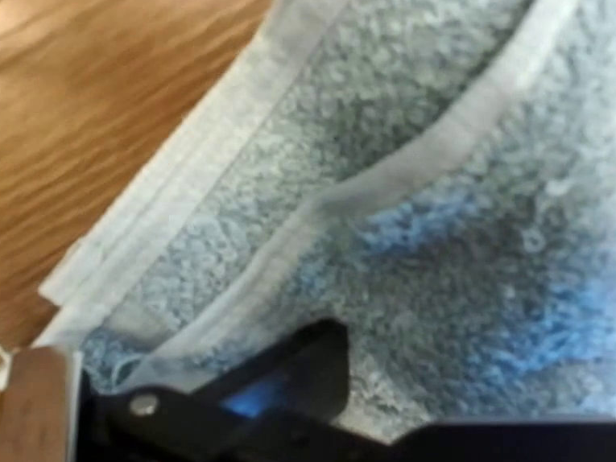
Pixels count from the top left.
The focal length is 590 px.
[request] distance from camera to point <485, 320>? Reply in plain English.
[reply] I'd estimate 128 mm.
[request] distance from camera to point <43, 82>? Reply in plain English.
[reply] I'd estimate 126 mm.
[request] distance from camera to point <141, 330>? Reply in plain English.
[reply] I'd estimate 135 mm.
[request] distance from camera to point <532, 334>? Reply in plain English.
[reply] I'd estimate 127 mm.
